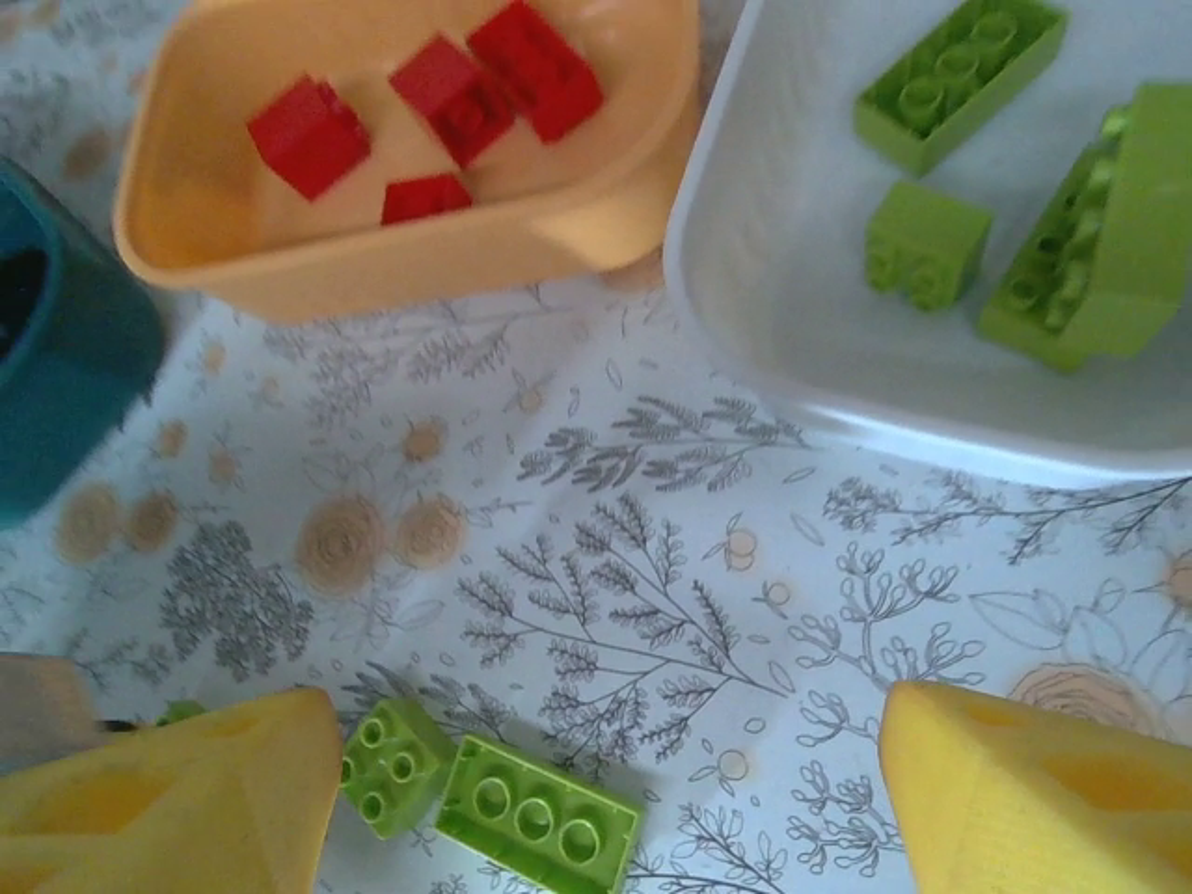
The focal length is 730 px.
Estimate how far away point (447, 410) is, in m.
0.297
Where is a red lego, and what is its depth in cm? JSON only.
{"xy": [308, 135], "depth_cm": 32.6}
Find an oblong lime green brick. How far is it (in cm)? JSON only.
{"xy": [991, 47], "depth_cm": 24.1}
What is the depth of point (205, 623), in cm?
30.4
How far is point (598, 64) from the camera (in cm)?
31.9
